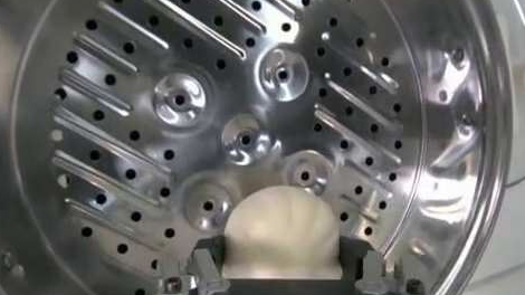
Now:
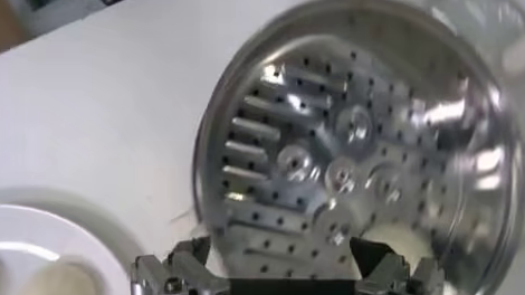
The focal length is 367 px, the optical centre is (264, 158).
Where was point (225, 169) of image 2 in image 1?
[66, 72]
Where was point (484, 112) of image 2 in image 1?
[474, 118]
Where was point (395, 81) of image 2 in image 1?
[369, 34]
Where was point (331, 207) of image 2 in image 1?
[215, 178]
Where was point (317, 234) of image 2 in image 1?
[182, 208]
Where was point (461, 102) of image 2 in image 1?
[449, 99]
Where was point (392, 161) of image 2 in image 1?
[325, 144]
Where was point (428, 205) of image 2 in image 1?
[355, 216]
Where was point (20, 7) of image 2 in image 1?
out of view
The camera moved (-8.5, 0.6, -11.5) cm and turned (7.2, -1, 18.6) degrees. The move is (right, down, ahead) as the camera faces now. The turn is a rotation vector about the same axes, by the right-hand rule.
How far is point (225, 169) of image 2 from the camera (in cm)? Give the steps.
Match in image 1: (66, 72)
Lens distortion: small
Without the rotation = (66, 72) rotated by (-7.2, 1, -18.6) degrees = (67, 184)
Disparity in x = 67 − 225 = -158 px
Pixels from centre = 67 − 264 = -197 px
Depth = (focal length × move right − pixels from centre × move ahead) ÷ disparity = (367 × (-8.5) − (-197) × (-11.5)) ÷ (-158) = (-3119.5 − 2265.5) ÷ (-158) = -5385 ÷ (-158) = 34.1 cm
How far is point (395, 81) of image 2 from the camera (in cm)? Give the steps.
Match in image 1: (369, 34)
Lens distortion: small
Without the rotation = (369, 34) rotated by (-7.2, 1, -18.6) degrees = (335, 56)
Disparity in x = 335 − 395 = -60 px
Pixels from centre = 335 − 264 = 71 px
Depth = (focal length × move right − pixels from centre × move ahead) ÷ disparity = (367 × (-8.5) − 71 × (-11.5)) ÷ (-60) = (-3119.5 − (-816.5)) ÷ (-60) = -2303 ÷ (-60) = 38.4 cm
